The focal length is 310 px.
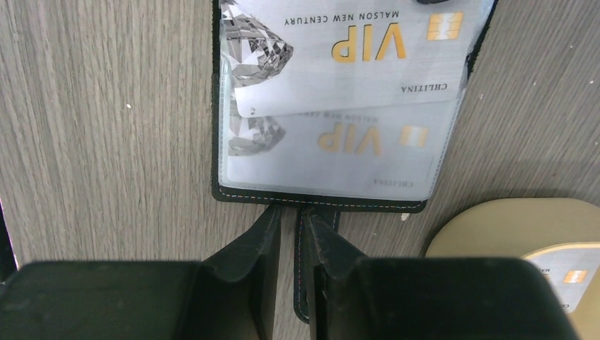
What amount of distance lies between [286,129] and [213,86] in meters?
0.034

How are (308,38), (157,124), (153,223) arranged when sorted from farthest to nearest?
1. (153,223)
2. (157,124)
3. (308,38)

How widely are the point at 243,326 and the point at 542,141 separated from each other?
15.9 cm

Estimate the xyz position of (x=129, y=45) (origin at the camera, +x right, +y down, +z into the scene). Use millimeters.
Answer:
(-62, -48, 114)

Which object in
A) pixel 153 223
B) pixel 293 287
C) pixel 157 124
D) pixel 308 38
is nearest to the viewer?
pixel 308 38

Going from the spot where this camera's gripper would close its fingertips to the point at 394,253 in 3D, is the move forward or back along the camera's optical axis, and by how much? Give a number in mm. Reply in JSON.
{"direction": "forward", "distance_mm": 19}

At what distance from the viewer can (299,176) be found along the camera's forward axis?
0.128 meters

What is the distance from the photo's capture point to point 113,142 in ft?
0.426

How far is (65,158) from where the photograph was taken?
0.431 ft

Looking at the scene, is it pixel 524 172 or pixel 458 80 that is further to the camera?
pixel 524 172

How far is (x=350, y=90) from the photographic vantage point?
0.114 m

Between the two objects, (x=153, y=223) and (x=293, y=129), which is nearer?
(x=293, y=129)

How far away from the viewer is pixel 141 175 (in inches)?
5.41

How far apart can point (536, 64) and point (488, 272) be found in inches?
5.36

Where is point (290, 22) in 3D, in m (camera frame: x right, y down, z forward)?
(-0.002, -0.052, 0.104)

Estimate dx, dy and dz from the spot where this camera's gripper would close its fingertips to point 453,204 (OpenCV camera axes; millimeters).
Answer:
(84, -2, 7)

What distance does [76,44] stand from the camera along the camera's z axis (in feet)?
0.368

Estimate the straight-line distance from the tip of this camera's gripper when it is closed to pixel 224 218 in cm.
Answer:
3.2

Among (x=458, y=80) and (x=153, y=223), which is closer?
(x=458, y=80)

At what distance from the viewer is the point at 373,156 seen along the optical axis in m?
0.126

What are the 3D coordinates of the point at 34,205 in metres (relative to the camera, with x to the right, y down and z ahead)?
(-0.121, 0.015, 0.140)

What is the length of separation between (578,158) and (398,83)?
0.110 metres

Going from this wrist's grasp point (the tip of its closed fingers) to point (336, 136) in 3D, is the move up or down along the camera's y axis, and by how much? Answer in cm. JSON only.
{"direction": "up", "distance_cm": 3.3}

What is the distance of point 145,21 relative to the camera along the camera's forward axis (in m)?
0.111

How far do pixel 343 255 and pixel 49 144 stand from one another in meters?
0.130

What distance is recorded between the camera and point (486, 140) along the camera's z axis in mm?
142

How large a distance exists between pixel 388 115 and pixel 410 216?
63 mm
